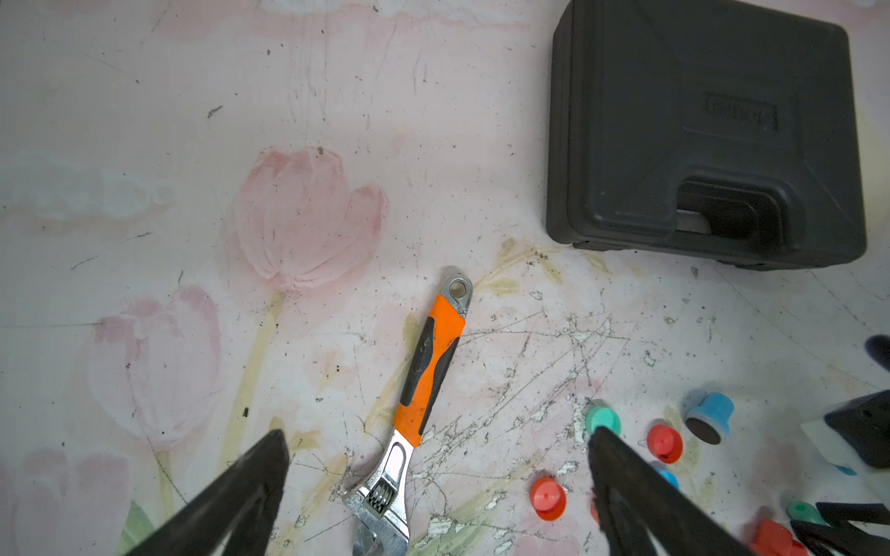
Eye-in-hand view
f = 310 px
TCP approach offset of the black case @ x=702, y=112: 7 inches
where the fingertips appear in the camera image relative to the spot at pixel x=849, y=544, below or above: above
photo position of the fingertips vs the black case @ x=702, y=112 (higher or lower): lower
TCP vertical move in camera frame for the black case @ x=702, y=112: up
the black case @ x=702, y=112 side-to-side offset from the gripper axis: right by 7 inches
